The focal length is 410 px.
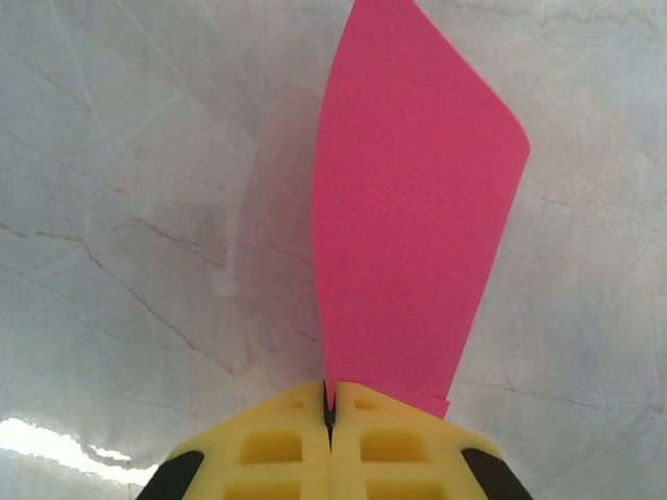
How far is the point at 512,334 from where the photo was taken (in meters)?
0.167

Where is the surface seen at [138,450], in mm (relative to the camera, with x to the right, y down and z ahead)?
(-56, 59, 120)

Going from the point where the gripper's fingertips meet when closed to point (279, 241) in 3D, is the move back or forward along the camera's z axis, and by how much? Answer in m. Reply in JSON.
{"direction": "forward", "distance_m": 0.040}

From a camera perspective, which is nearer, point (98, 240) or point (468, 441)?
point (468, 441)

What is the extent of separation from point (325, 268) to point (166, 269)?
4.8 centimetres

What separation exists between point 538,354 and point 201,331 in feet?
0.451

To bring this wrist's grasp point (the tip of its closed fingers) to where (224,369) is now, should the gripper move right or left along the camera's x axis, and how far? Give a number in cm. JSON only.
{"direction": "left", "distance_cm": 3.3}

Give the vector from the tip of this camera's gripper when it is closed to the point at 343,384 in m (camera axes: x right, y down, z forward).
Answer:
(0.003, -0.007, -0.006)

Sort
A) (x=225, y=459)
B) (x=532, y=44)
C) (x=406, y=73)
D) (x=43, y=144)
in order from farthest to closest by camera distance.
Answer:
1. (x=532, y=44)
2. (x=406, y=73)
3. (x=43, y=144)
4. (x=225, y=459)

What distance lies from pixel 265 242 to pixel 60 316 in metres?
0.061

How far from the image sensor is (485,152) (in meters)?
0.152

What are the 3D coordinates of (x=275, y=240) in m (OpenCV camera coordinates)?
(-0.017, -0.004, 0.132)

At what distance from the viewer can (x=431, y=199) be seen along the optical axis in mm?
141

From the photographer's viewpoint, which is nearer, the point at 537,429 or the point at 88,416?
the point at 88,416

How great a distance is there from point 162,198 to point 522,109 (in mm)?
142

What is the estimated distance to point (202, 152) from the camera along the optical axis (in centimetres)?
12.4

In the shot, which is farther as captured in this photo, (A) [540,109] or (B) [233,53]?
(A) [540,109]

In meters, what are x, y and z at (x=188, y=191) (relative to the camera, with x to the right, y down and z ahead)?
(-0.042, -0.018, 0.123)

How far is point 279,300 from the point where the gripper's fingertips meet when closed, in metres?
0.048

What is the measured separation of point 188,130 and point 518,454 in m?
0.179

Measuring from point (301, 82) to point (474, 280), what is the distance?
0.096 m

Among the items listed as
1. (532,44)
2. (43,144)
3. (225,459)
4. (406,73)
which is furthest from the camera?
(532,44)

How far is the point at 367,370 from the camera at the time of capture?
13.0cm

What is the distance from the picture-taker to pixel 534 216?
0.554ft

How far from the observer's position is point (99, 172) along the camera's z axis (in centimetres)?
11.4

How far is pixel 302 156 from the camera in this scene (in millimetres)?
134

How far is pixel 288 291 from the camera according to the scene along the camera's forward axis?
0.440 feet
